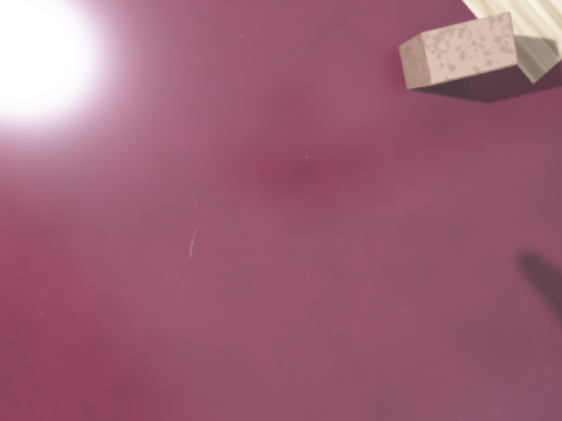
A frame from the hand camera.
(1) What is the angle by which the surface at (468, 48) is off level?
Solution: 0°
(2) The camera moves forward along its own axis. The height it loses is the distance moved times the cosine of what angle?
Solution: 10°
